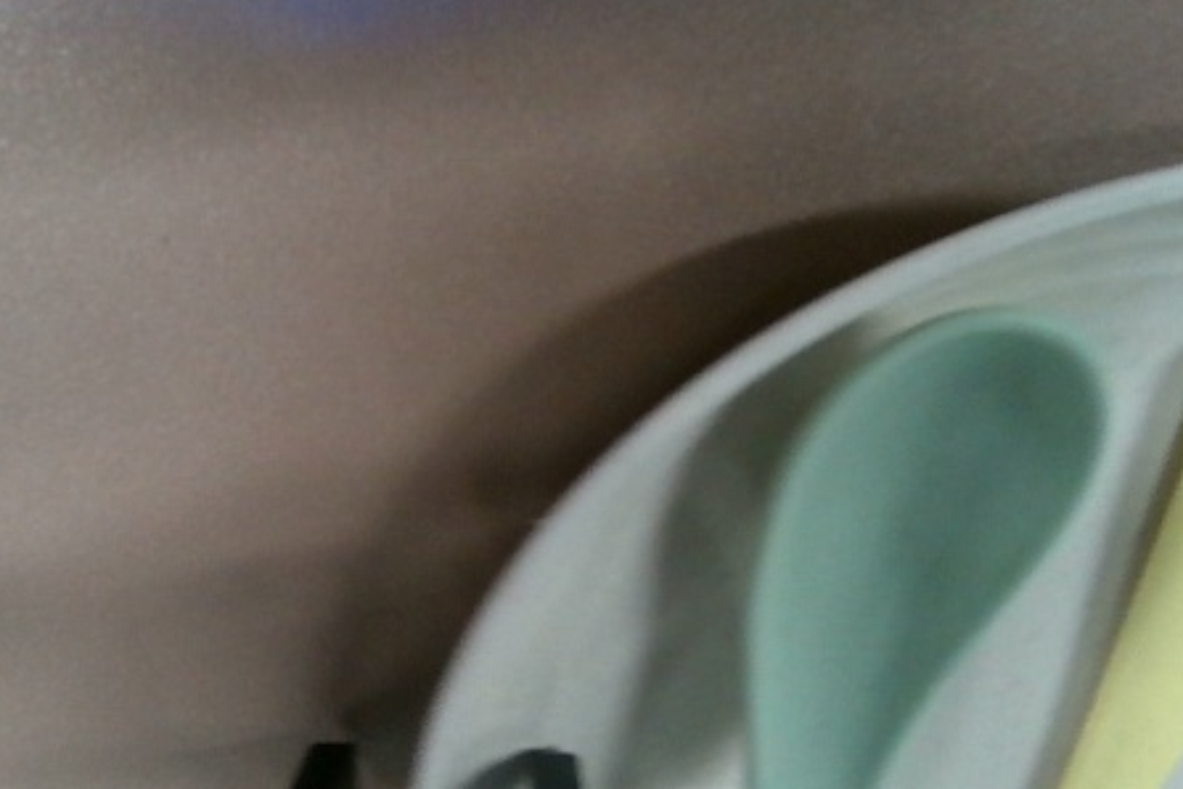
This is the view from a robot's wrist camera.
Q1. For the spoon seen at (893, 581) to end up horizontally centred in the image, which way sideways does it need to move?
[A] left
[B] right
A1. [A]

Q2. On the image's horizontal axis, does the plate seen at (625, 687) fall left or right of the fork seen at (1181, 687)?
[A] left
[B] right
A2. [A]

